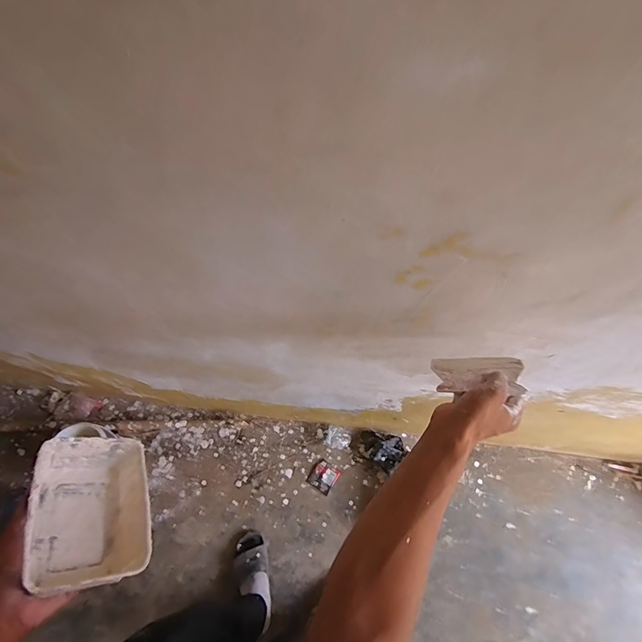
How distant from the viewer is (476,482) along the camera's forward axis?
1.29m

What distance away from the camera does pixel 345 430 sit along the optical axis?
1.31m

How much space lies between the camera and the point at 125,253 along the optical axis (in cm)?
47.7

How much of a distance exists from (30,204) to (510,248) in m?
0.55

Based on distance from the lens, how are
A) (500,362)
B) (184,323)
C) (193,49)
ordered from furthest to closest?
(184,323) → (500,362) → (193,49)

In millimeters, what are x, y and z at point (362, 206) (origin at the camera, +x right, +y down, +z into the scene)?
(40, -112, 358)

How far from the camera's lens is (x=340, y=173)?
1.061 ft

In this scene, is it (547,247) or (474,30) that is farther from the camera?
(547,247)

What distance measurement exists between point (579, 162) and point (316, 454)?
119.9cm

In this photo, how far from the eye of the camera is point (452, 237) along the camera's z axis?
385 mm

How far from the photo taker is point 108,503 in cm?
49.7

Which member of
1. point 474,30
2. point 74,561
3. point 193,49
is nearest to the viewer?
point 474,30

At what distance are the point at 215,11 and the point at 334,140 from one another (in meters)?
0.11

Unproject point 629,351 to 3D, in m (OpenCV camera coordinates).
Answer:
(0.492, 0.049, 0.589)

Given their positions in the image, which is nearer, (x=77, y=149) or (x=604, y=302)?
(x=77, y=149)

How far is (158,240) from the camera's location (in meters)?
0.46

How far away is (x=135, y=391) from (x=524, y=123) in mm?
1277

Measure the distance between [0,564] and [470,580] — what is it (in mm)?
1326

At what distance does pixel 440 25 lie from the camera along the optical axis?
22.1 centimetres

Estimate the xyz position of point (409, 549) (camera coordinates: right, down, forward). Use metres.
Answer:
(0.089, 0.230, 0.371)

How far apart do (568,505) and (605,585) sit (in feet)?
0.84

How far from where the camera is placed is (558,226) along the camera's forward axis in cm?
35.3

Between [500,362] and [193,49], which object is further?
[500,362]
